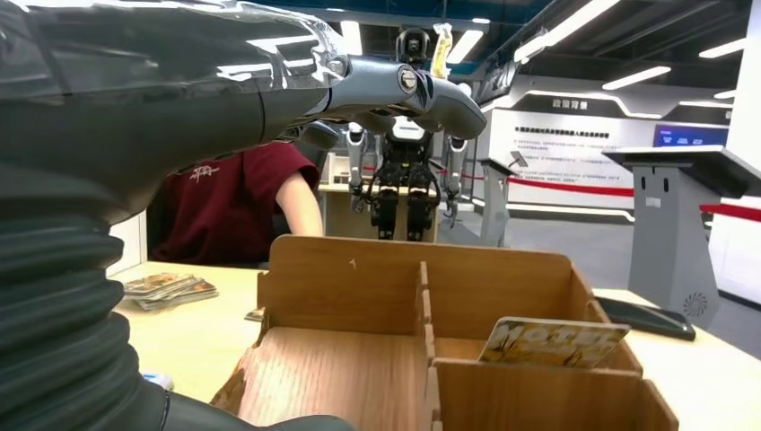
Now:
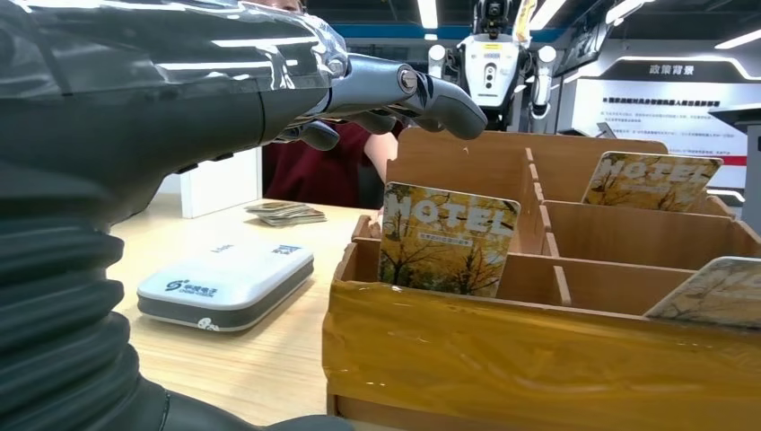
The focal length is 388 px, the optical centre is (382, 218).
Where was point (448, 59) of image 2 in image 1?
hidden
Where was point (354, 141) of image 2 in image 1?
[267, 188]
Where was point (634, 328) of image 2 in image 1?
out of view
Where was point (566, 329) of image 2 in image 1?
out of view
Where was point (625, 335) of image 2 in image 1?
out of view
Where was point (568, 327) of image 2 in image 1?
out of view
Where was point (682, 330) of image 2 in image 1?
out of view
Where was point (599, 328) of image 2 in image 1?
out of view
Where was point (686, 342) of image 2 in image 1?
out of view
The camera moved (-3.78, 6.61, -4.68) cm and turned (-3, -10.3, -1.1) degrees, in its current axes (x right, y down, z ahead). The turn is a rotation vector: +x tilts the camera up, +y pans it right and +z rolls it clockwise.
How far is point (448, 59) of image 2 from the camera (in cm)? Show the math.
Same point in image 1: hidden, so can't triangulate
Depth by eye ≈ 207.5 cm
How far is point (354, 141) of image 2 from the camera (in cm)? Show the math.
Same point in image 1: (267, 188)
Lens distortion: small
Without the rotation = (267, 188) rotated by (3, 10.3, 1.1) degrees = (340, 167)
Disparity in y = 167 - 141 = 26 px
Pixels from centre = 167 - 218 = -51 px
Depth = (focal length * move down - pixels from centre * move ahead) / disparity = (388 * 6.61 - (-51) * (-4.68)) / 26 = (2564.68 - 238.68) / 26 = 2326 / 26 = 89.5 cm
